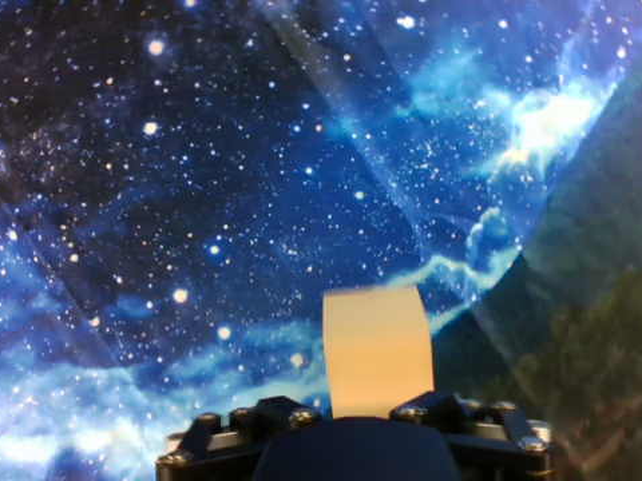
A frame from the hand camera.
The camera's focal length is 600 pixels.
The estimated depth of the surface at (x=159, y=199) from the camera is 41.8 centimeters.
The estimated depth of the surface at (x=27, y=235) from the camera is 42.2 centimeters.
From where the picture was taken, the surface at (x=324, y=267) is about 41.3 centimeters away.
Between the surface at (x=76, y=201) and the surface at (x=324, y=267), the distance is 17.3 centimeters.
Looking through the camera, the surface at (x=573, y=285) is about 40.3 centimeters away.
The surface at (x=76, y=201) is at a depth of 42.2 centimeters.
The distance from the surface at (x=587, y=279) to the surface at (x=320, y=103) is 21.8 centimeters.
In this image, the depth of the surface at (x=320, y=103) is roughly 41.1 centimeters.
